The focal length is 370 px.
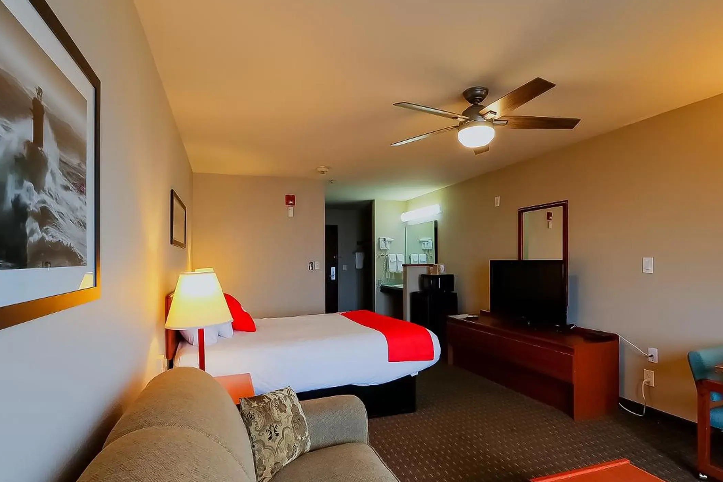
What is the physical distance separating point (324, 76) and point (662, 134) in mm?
2642

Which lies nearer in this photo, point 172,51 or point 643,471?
point 643,471

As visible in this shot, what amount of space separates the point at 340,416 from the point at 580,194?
10.2 ft

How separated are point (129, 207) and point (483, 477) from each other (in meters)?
2.33

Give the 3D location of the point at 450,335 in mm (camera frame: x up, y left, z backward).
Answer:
(-1176, -1098, -4505)

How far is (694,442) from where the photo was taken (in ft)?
8.14

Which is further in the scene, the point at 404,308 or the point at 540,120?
the point at 404,308

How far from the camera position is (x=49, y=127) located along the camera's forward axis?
835mm

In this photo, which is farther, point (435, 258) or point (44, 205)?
point (435, 258)

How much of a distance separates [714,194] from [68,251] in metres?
3.65

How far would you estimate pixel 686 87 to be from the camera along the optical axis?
2.49 m

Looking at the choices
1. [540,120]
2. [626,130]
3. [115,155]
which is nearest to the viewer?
[115,155]

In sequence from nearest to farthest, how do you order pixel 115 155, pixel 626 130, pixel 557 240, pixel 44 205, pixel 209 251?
pixel 44 205
pixel 115 155
pixel 626 130
pixel 557 240
pixel 209 251

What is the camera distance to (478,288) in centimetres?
492

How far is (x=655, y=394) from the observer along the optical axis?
2889 millimetres

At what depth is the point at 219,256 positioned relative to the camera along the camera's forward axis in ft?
15.1

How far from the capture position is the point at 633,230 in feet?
10.2

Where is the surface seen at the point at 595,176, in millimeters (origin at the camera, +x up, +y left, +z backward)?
(572, -2130, -3422)

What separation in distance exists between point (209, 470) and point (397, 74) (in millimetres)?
2148

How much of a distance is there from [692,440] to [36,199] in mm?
3751

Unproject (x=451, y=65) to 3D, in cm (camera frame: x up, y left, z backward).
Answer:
(98, -51, -215)

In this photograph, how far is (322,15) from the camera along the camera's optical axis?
68.2 inches

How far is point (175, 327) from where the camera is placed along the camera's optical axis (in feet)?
6.22
